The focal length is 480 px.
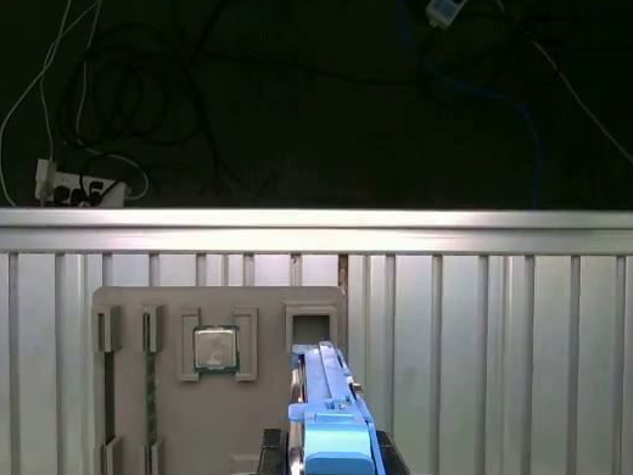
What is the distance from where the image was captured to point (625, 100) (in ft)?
4.258

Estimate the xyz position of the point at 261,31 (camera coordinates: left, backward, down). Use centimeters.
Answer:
(14.2, -124.8, -52.5)

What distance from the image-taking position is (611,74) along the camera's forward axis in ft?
4.252

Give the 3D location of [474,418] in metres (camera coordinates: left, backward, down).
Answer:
(-0.135, -0.409, 0.155)

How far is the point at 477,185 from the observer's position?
1272 mm

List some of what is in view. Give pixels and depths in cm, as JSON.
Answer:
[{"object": "small square processor chip", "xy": [216, 350], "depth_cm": 37.9}, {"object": "disk", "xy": [331, 422], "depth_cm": 13.4}, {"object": "ribbed aluminium bench", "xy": [516, 367], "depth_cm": 41.3}, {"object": "grey plastic fixture tray", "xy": [213, 426], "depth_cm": 38.9}]

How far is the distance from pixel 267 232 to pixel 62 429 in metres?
0.243

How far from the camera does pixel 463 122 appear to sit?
127.2cm

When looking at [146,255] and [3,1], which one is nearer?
[146,255]

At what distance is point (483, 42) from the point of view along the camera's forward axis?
1277 mm

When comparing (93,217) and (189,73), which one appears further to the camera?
(189,73)

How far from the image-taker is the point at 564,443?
412 mm

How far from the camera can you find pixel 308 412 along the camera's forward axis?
144mm

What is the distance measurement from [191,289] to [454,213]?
229 mm

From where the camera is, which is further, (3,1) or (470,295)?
(3,1)

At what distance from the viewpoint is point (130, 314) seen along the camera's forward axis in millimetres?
385

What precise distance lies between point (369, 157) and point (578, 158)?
21.69 inches

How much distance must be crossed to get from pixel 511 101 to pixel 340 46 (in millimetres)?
466
